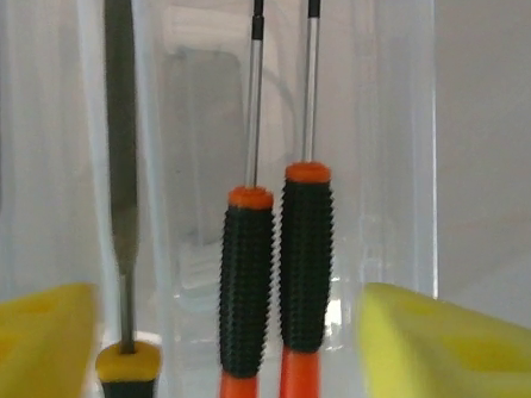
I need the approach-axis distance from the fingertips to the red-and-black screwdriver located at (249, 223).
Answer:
22 mm
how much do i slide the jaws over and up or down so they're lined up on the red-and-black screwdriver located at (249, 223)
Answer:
5 mm right; 4 mm up
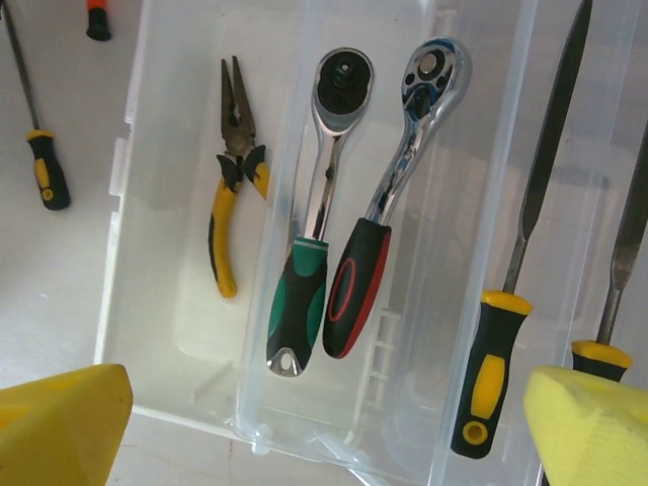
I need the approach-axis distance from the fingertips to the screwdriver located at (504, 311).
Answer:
46 mm
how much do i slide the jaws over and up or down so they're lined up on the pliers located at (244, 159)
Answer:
55 mm left; 2 mm up
